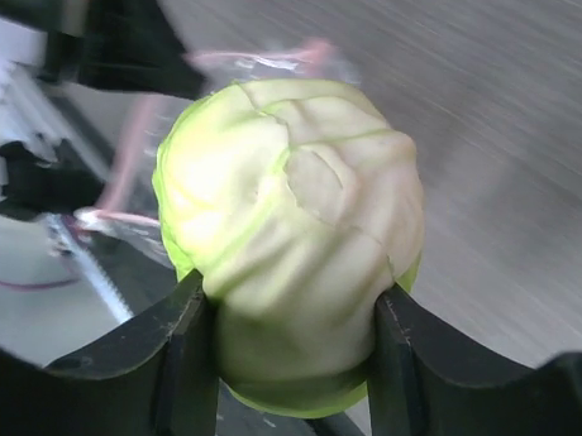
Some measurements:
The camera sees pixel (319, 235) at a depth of 11 centimetres.
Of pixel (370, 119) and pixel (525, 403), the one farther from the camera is pixel (370, 119).
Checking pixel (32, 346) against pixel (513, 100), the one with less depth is pixel (513, 100).
